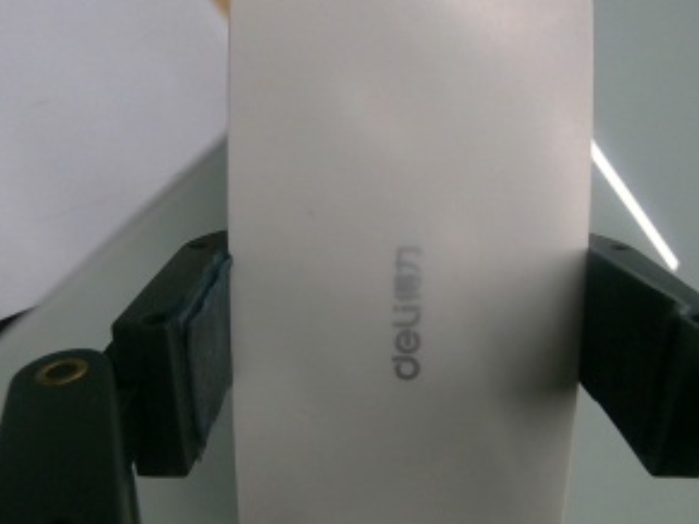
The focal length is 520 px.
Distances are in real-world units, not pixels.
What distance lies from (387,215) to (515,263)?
0.075ft

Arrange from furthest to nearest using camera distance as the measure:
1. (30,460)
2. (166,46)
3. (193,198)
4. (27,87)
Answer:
(166,46)
(27,87)
(193,198)
(30,460)

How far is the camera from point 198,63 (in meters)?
0.307

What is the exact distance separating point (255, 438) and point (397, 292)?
3.6cm

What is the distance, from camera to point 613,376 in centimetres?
8.2

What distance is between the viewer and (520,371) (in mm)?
89

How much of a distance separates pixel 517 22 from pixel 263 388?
74 millimetres

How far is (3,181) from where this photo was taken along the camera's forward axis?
17.7cm

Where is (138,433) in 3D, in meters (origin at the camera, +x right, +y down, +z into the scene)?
(-0.028, 0.023, 0.070)

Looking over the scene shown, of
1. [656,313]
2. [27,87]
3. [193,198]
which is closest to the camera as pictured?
[656,313]

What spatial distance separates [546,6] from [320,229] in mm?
52

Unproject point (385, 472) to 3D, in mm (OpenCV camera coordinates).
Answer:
(6, 37, 92)

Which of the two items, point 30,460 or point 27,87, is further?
point 27,87

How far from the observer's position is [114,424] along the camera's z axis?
0.190ft

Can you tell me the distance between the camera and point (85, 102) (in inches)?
8.83

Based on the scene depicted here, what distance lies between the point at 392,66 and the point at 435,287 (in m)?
0.037

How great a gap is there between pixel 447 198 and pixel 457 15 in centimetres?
3.0

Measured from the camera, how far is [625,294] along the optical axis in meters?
0.079

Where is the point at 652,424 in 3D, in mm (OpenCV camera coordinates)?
(43, 23, 74)

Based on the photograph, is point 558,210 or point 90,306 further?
point 90,306

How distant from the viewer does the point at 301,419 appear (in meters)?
0.091

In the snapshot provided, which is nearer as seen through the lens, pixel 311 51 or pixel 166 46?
pixel 311 51

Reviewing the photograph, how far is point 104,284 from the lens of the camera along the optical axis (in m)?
0.124
